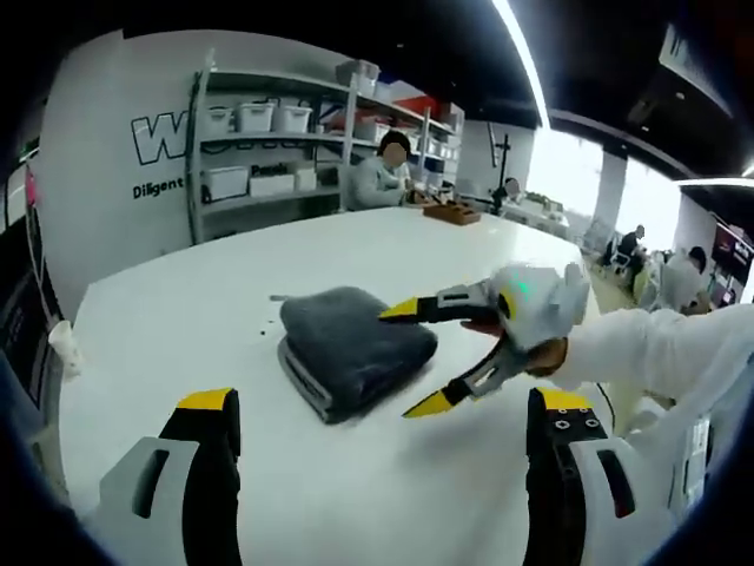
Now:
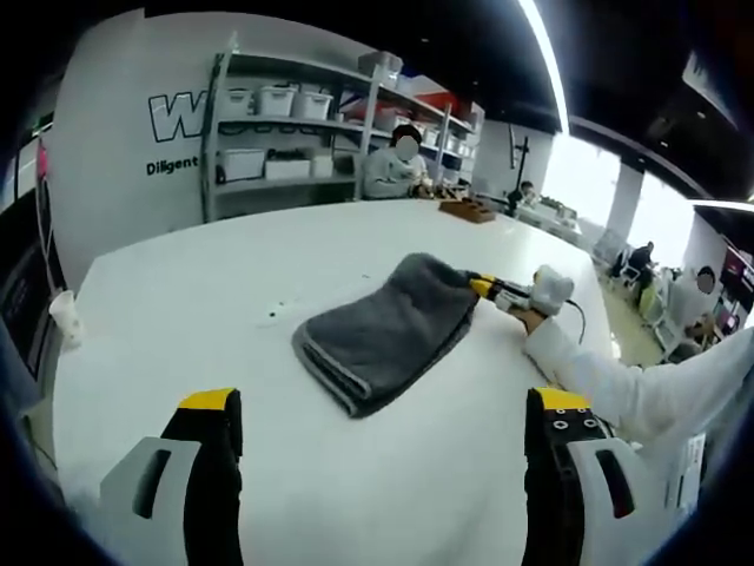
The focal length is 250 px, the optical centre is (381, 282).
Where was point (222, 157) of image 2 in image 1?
[206, 177]
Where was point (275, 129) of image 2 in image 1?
[256, 145]
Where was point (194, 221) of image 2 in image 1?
[184, 242]
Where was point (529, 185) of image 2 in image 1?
[513, 182]
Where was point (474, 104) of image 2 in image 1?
[453, 105]
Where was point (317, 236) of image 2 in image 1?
[302, 250]
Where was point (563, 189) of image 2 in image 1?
[547, 183]
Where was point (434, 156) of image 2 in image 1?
[416, 160]
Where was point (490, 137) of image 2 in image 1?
[471, 137]
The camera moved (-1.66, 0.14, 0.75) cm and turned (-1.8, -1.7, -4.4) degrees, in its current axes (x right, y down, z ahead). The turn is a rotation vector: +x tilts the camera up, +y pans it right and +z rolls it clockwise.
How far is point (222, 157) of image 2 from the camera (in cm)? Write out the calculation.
In image 1: (206, 177)
Lens distortion: too large to triangulate
Depth ≈ 158.6 cm
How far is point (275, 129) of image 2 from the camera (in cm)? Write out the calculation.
In image 1: (256, 145)
Lens distortion: too large to triangulate
Depth ≈ 206.1 cm
